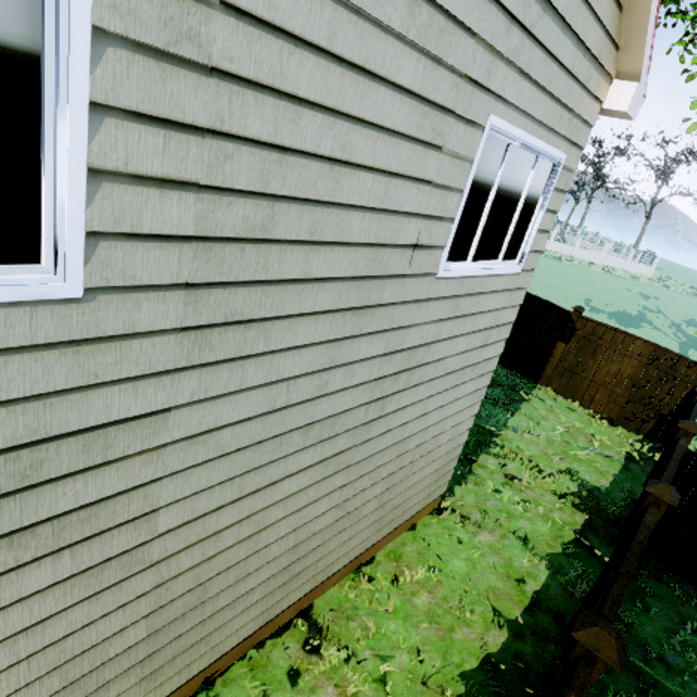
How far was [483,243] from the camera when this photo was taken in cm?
488

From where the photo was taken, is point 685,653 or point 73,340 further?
point 685,653

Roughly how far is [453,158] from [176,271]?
2.42 meters

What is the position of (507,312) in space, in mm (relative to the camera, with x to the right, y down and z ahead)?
(2070, -473, 6122)

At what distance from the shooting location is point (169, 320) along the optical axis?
251cm

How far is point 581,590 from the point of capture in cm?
674

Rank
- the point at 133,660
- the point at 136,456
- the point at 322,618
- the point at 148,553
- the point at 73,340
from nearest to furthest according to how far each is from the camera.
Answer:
the point at 73,340
the point at 136,456
the point at 148,553
the point at 133,660
the point at 322,618

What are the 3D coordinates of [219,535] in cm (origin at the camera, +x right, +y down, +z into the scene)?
(-98, 143, 369)

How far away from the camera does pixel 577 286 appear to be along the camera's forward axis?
1368 inches

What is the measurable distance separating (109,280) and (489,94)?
3.16m

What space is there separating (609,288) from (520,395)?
102 feet

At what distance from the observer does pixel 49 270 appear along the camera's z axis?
2029mm

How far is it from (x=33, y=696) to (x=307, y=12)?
13.8 ft

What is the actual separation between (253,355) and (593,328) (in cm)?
1218

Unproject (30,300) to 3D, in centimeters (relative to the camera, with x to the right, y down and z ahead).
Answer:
(-129, -20, 199)

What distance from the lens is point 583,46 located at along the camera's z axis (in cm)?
449

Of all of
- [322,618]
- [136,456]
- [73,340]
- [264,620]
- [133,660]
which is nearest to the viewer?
[73,340]

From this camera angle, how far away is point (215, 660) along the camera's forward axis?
454cm

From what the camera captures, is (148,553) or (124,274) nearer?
(124,274)

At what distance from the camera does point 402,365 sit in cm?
464

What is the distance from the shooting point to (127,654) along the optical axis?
350 centimetres

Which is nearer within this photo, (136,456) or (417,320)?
(136,456)

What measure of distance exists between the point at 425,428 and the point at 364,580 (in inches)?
85.0
